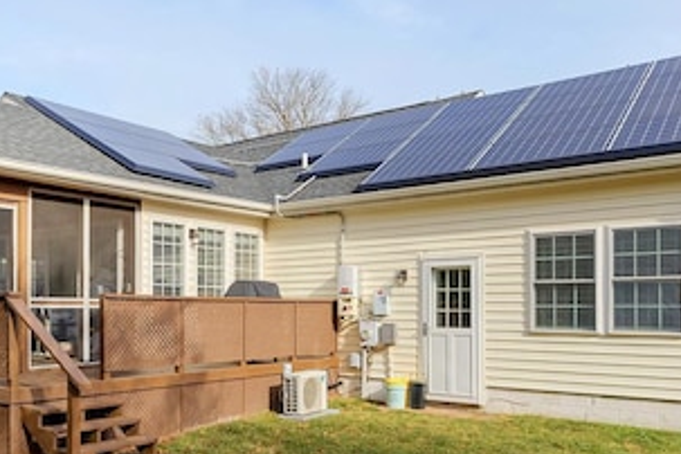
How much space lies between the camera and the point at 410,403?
1007cm

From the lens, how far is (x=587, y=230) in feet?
30.9

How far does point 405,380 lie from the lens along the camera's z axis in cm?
1018

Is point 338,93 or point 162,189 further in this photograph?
point 338,93

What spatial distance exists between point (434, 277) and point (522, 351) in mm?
1510

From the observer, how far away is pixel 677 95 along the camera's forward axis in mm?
10027

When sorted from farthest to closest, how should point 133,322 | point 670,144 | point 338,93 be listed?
point 338,93
point 670,144
point 133,322

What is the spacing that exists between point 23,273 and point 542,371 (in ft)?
21.8

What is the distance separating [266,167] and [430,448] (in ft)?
23.3

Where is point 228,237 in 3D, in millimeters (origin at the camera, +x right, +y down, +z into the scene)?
(-1817, 164, 10922)

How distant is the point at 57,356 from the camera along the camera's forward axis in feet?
19.0

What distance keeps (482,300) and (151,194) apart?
4703mm

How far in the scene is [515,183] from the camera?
381 inches

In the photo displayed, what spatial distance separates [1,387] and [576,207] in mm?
7211

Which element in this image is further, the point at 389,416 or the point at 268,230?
the point at 268,230

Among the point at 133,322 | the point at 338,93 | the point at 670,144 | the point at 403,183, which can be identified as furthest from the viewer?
the point at 338,93

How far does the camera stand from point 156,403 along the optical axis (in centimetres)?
737

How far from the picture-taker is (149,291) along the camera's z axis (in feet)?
30.6

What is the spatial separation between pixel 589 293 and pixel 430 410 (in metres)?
2.54

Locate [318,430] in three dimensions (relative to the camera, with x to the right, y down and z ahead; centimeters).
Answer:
(-30, 244, 837)

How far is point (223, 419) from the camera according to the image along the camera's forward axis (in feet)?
27.6

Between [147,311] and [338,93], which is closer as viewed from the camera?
[147,311]

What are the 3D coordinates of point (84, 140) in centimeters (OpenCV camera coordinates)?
(-373, -127, 961)
